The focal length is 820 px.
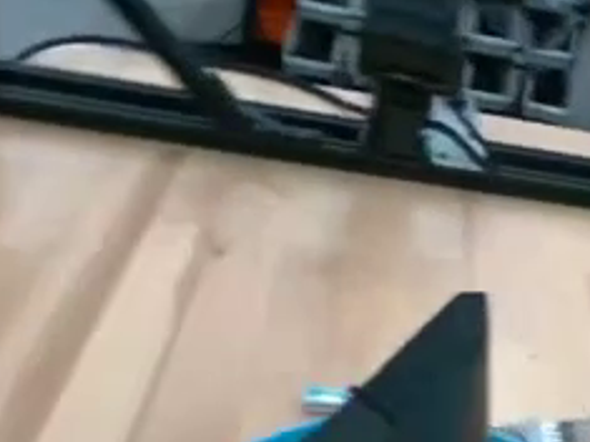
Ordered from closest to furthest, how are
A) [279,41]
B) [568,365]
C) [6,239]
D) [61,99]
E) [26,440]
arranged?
1. [26,440]
2. [568,365]
3. [6,239]
4. [61,99]
5. [279,41]

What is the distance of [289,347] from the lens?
0.507 metres

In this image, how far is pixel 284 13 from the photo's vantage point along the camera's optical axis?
8.149 ft

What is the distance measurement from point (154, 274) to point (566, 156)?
405 mm

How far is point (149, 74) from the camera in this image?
79.5 cm

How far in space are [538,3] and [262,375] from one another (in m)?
1.866

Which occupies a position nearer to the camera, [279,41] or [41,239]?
[41,239]

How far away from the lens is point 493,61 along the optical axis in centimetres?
220.9

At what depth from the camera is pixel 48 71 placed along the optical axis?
75.9 cm

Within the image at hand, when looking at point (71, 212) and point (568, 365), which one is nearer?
point (568, 365)

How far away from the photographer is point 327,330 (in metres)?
0.524

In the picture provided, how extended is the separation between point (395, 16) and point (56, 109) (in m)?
0.289

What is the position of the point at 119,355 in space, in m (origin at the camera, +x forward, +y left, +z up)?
(0.490, 0.095, -0.075)

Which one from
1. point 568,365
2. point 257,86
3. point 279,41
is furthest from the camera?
point 279,41

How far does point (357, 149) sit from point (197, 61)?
0.494ft

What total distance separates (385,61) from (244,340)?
276 millimetres

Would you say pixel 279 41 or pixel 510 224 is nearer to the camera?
pixel 510 224

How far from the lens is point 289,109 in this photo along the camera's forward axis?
75.8cm

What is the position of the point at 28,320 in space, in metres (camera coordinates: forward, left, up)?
(0.509, 0.148, -0.056)

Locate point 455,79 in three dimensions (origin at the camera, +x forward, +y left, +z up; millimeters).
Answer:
(667, -135, 119)

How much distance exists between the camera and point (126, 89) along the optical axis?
2.466 feet

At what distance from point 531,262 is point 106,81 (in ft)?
1.327

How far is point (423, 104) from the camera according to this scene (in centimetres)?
68.9
